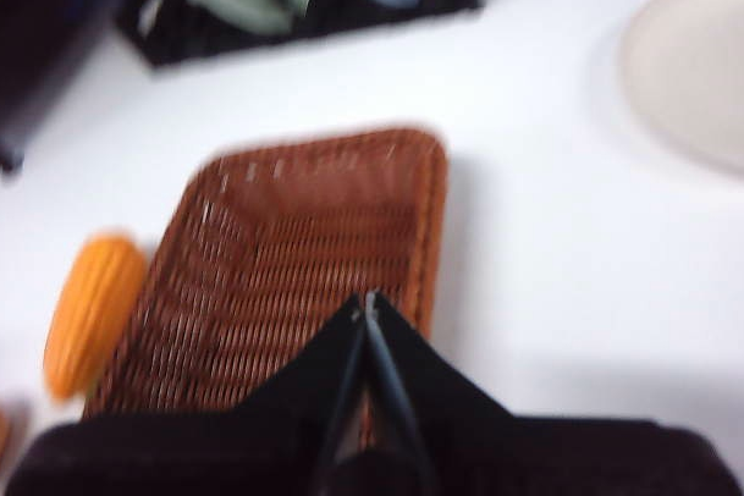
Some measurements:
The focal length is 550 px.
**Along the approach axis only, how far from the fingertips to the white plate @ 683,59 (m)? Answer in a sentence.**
Along the tool axis, the white plate @ 683,59 sits beyond the tool tip by 0.274 m.

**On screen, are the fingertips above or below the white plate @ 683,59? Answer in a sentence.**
The fingertips appear below the white plate @ 683,59 in the image.

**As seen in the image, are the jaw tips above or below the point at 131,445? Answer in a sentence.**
The jaw tips appear above the point at 131,445 in the image.

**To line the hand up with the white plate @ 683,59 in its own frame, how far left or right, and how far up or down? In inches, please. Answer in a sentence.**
The in-plane displacement from the gripper axis to the white plate @ 683,59 amounts to 8.6 in to the right and 1.0 in up.

